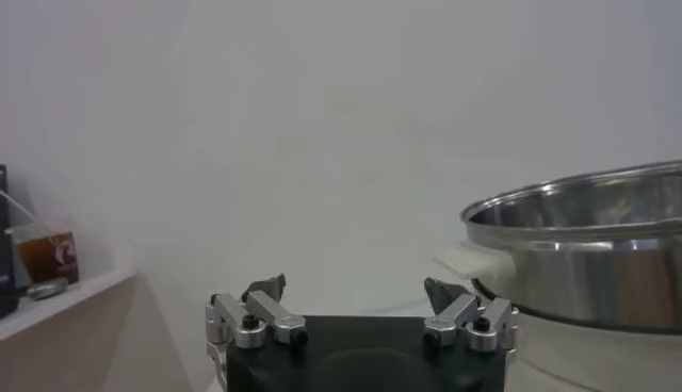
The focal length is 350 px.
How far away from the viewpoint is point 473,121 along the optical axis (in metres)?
0.685

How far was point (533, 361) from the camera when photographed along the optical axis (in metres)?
0.300

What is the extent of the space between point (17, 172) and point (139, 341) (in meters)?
0.422

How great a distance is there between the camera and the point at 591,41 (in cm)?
66.7

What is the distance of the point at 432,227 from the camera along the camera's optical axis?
0.705 metres

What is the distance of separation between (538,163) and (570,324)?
0.505m

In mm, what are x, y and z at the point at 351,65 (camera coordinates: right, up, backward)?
(16, 255, -677)

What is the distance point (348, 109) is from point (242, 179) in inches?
9.93

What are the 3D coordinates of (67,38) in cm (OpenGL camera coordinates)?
(-53.7, 30.9, -67.7)

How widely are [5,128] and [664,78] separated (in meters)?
1.294

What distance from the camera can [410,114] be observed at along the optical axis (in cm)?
68.5

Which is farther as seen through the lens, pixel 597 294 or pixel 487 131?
pixel 487 131

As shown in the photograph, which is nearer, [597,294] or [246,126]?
[597,294]

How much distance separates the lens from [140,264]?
2.350 ft

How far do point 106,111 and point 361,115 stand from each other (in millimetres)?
507

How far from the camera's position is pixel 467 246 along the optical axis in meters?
0.348

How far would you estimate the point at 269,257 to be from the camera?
0.712 meters

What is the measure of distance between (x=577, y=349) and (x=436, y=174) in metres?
0.459

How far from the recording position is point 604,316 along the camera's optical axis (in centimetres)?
24.8

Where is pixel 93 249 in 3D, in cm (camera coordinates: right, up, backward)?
(-51.3, -10.7, -71.4)

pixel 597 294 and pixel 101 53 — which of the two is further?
pixel 101 53
